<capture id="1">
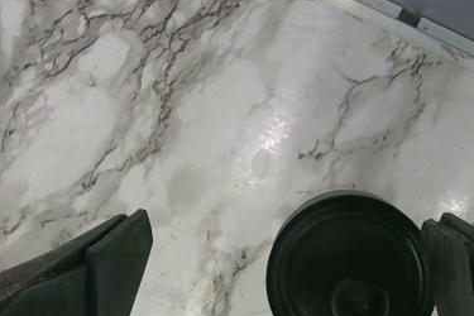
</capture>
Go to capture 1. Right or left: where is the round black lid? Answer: Right
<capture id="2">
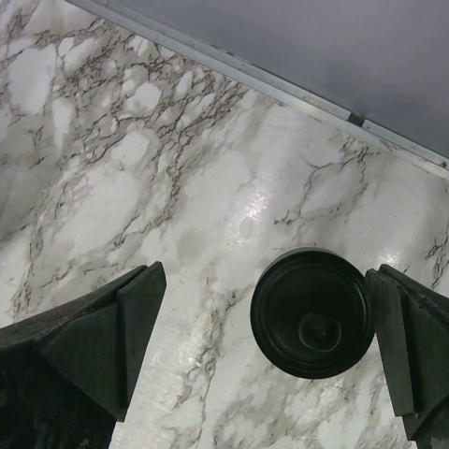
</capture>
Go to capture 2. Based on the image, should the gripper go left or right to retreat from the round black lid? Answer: Left
